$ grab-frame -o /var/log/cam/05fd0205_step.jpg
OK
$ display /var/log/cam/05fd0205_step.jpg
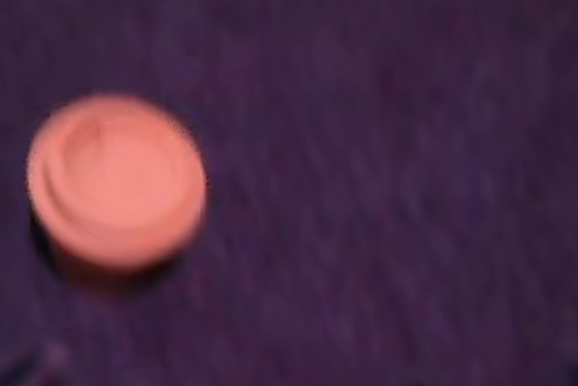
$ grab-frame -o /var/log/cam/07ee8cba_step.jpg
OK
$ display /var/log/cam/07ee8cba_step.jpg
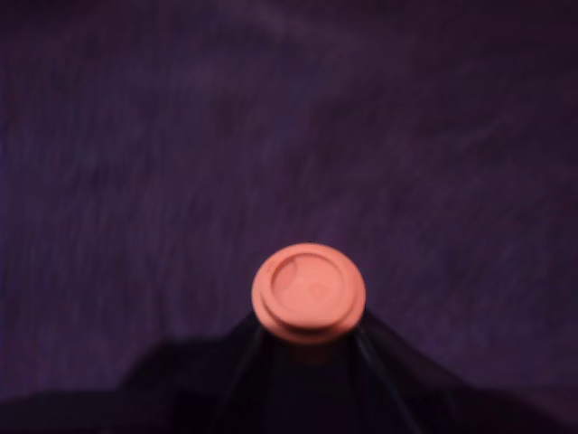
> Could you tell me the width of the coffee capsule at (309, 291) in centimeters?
2.7 cm
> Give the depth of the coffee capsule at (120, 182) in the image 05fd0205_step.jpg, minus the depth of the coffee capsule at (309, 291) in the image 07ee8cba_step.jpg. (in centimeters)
6.6 cm
